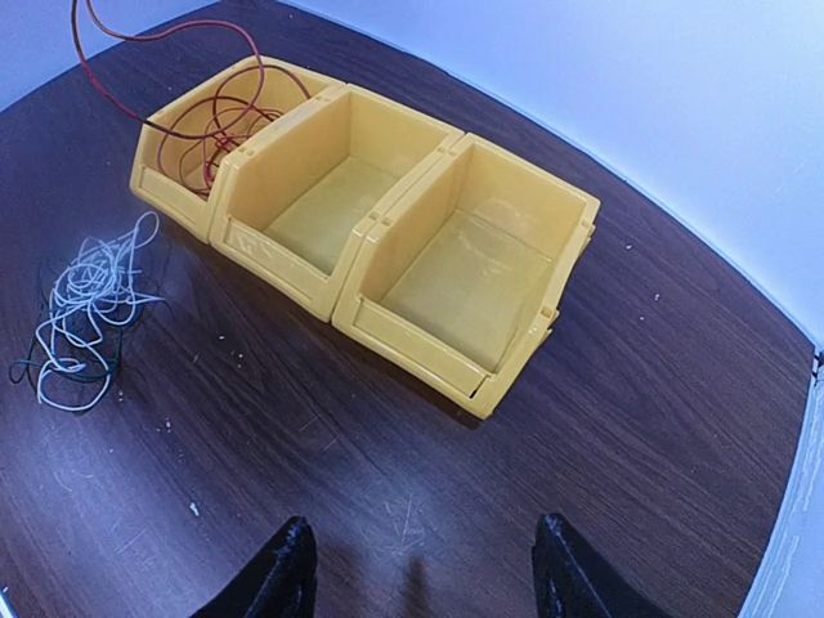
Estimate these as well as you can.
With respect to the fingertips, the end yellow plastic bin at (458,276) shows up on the right side of the frame.
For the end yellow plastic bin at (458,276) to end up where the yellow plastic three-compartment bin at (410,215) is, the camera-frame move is 3.8 centimeters left, 3.6 centimeters up and 6.5 centimeters back.
